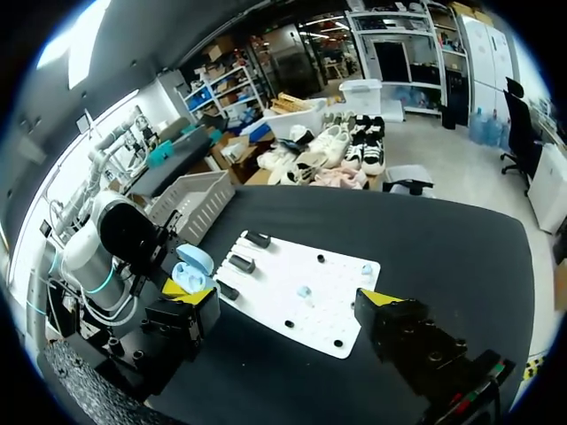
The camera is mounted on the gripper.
Point [280, 91] is more remote from the camera than point [368, 229] by 8.9 feet.
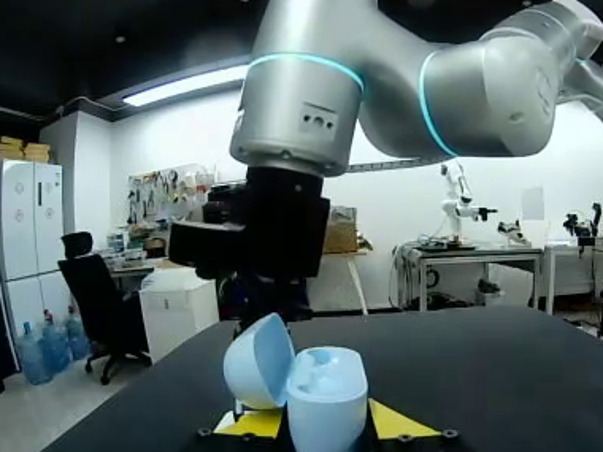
Point [88, 379] is more remote from the camera than point [208, 337] by 4.6 feet.
